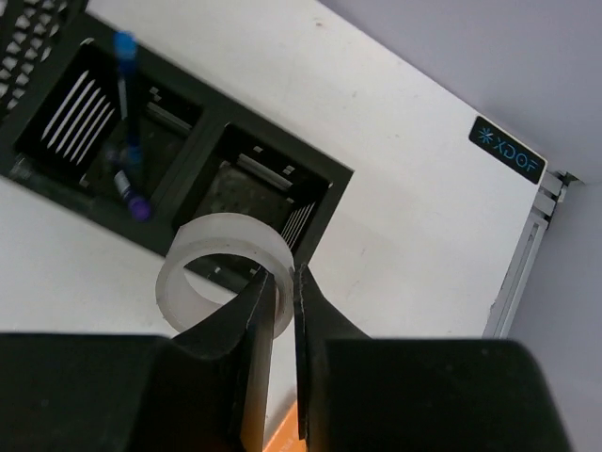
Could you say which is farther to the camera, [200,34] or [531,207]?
[531,207]

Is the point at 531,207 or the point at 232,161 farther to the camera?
the point at 531,207

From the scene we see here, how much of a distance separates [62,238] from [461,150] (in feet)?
1.36

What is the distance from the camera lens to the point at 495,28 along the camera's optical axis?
0.33 meters

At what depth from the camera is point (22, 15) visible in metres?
0.26

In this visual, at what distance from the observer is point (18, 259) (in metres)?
0.31

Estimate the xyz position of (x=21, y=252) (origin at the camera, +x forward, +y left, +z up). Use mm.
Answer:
(308, 237, -18)

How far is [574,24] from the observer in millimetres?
294

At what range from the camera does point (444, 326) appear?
403mm

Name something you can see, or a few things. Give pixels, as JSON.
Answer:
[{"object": "clear tape roll", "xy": [181, 273]}]

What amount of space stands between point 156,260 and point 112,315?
0.199 ft

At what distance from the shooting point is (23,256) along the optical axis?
1.010 feet

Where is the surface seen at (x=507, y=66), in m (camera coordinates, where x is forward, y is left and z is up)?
(0.359, -0.203, 0.163)

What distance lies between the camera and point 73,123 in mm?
242

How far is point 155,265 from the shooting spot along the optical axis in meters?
0.33

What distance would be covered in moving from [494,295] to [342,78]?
29.7 cm

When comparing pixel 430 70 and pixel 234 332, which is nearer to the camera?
pixel 234 332

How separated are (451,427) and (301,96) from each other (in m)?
0.38
